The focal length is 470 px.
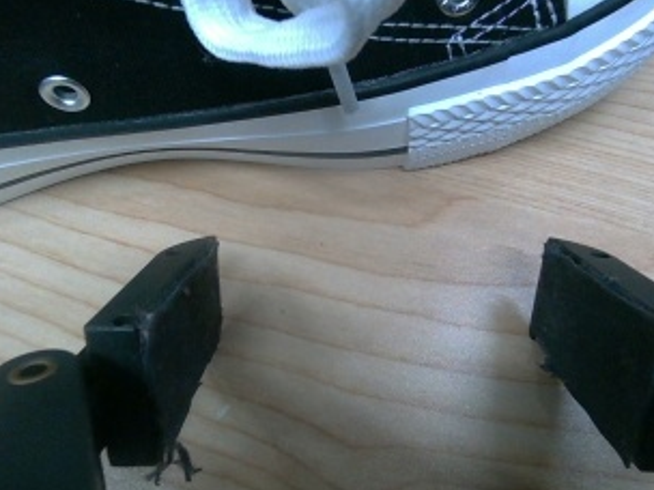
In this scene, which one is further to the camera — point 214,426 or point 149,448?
point 214,426

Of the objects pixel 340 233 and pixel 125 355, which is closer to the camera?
pixel 125 355

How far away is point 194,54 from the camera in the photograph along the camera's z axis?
0.086 m

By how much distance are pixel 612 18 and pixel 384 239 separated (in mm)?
69

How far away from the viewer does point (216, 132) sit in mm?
103

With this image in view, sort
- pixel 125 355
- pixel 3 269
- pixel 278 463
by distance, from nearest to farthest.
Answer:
pixel 125 355 → pixel 278 463 → pixel 3 269

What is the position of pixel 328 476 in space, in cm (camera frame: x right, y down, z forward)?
(0.0, 4.5, 9.1)

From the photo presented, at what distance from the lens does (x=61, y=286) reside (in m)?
0.112

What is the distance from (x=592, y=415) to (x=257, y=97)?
0.277ft

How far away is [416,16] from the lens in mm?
93

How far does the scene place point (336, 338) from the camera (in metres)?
0.104

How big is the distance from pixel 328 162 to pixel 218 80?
3.7 centimetres

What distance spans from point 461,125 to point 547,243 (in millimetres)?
35

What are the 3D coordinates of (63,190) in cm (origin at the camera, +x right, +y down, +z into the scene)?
(-7.1, -1.5, 12.7)

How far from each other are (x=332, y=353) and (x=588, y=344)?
5.0 centimetres

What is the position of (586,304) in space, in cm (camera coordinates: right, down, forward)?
(4.2, 1.0, 7.6)

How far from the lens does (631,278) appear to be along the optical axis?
7.3 cm

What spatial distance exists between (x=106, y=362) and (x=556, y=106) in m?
0.107

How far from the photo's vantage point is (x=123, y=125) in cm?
9.8

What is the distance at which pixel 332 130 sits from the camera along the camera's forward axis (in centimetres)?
10.5

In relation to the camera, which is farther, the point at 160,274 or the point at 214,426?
the point at 214,426

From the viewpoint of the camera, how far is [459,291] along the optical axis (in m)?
0.109

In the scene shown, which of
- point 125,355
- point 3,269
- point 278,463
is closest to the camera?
point 125,355
